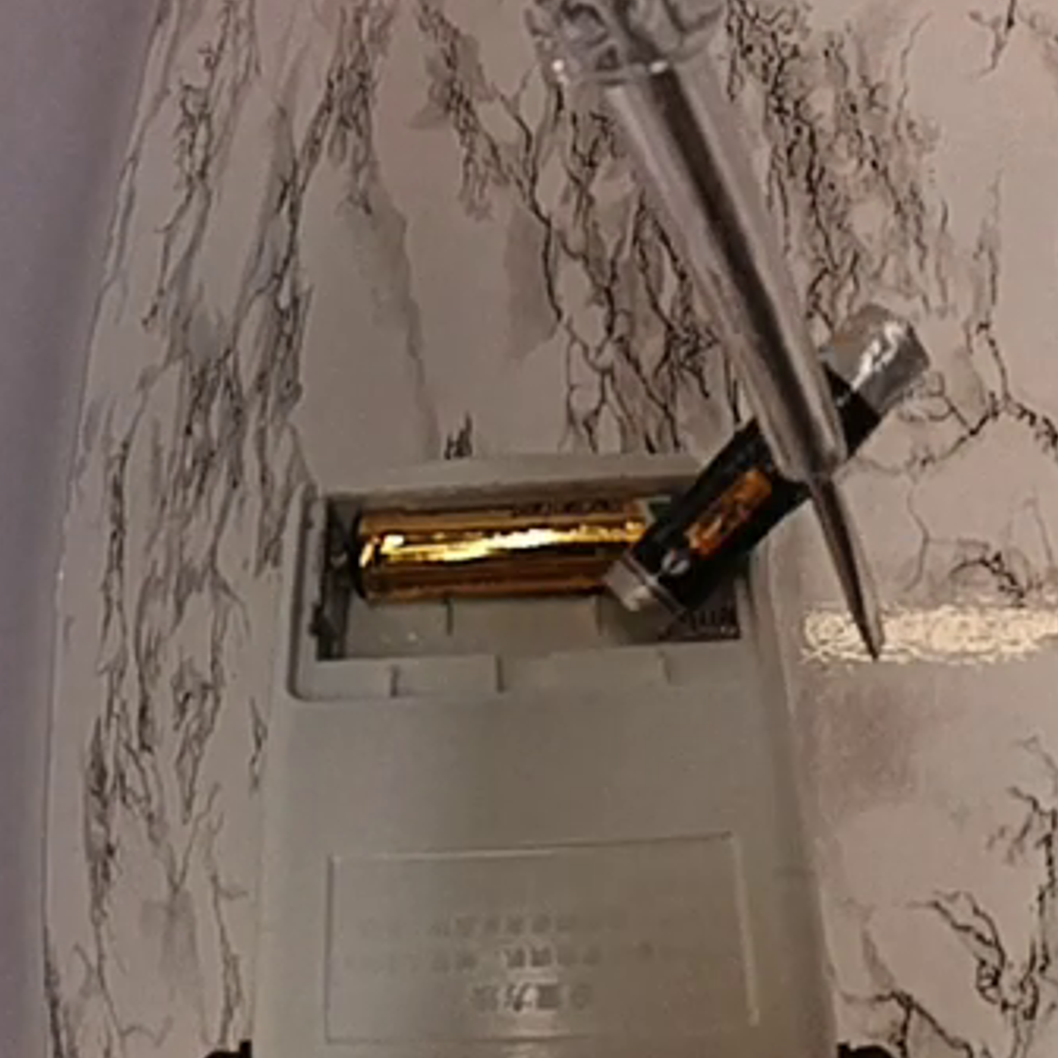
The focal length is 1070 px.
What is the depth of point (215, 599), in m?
0.43
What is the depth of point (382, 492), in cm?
12.3
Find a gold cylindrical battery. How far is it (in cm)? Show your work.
Location: (543, 549)
Edges: (357, 557), (634, 544)
Span in the image = √((634 - 357)² + (557 - 544)²) = 277 px
Physical span ≈ 3.1 cm
Distance from the camera = focal length · physical span / span in the image = 1070 · 3.1 / 277 = 12.0 cm
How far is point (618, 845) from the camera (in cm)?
9.4
